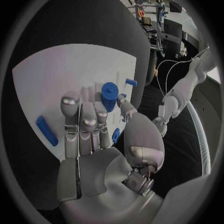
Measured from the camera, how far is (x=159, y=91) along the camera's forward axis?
1.964m

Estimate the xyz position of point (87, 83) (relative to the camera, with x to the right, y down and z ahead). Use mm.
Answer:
(-45, -45, 117)

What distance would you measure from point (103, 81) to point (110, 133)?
195mm

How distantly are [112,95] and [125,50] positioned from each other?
0.160 m

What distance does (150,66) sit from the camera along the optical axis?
3.255 ft

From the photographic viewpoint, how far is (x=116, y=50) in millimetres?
140

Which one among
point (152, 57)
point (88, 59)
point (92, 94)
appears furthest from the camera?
point (152, 57)

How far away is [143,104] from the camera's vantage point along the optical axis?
4.577ft

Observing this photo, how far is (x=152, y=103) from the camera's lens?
1.449m

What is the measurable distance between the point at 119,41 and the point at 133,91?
260mm

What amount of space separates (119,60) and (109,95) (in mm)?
108

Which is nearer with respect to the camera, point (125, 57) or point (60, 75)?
point (60, 75)

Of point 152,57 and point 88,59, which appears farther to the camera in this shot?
point 152,57

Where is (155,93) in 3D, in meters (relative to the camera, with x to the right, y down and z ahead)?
(1.552, -0.493, 1.794)

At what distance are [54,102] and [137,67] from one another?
0.380 meters

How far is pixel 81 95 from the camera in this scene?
0.115 metres

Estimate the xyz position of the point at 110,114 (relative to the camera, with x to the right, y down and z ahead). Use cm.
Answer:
(0.3, 0.7, 22.6)

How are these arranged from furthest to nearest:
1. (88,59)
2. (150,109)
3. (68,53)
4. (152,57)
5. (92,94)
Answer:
(150,109)
(152,57)
(92,94)
(88,59)
(68,53)

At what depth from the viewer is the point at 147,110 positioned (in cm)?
126.4

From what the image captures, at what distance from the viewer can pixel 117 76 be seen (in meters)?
0.182

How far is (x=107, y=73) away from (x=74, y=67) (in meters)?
0.083

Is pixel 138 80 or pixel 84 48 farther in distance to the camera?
pixel 138 80

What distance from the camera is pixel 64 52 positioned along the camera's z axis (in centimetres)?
6.4
